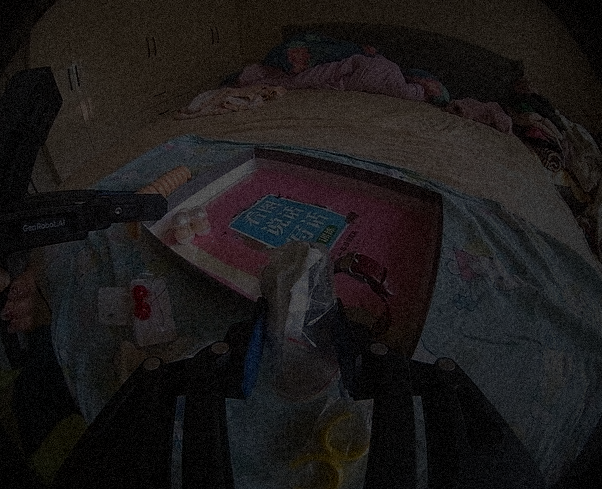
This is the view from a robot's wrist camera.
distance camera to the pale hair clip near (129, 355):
13.5 cm
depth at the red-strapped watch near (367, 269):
12.3 cm
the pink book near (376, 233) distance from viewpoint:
24.7 cm
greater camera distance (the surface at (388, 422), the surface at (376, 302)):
the surface at (376, 302)
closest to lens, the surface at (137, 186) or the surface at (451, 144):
the surface at (137, 186)
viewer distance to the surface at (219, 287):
17.5 cm
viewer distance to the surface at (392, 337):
16.1 cm
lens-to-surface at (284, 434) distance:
12.0 cm
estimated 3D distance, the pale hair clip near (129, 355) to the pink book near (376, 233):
27.1 cm
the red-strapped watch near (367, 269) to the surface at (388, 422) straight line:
8.8 cm
